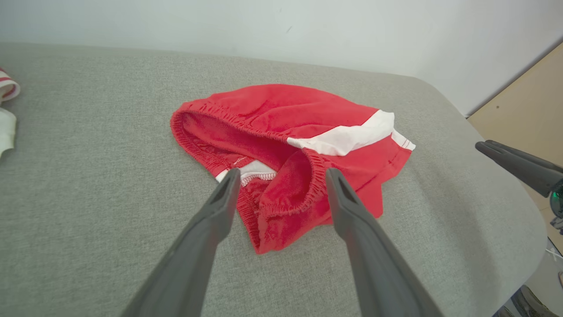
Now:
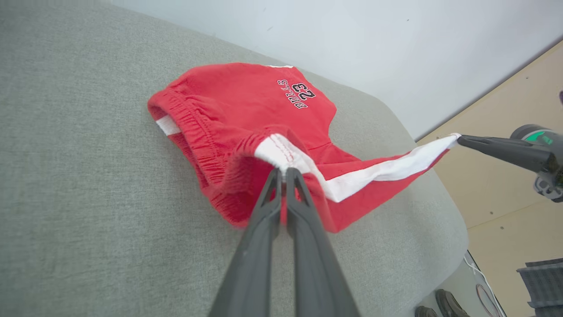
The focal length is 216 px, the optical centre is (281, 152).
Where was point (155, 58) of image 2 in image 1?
[176, 102]
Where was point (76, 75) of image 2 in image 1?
[105, 142]
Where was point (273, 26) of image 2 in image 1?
[293, 26]
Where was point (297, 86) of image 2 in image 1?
hidden
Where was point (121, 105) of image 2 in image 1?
[149, 166]
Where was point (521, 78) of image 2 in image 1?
out of view
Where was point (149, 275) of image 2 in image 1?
out of view
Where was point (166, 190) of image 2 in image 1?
hidden
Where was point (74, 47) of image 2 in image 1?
[100, 111]
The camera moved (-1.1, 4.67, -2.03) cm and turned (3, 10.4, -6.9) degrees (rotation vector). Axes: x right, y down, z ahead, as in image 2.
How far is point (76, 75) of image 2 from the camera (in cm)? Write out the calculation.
In image 1: (105, 142)
Lens distortion: too large to triangulate
Estimated depth ~ 18.1 cm
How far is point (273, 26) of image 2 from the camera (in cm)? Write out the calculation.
In image 1: (293, 26)
Lens distortion: small
Without the rotation = (293, 26) rotated by (-3, -10.4, 6.9) degrees = (268, 41)
Disparity in y = 41 - 26 = 15 px
Pixels from centre = 41 - 152 = -111 px
Depth = (focal length * move down - pixels from centre * move ahead) / disparity = (216 * 4.67 - (-111) * (-2.03)) / 15 = (1008.72 - 225.33) / 15 = 783.39 / 15 = 52.2 cm
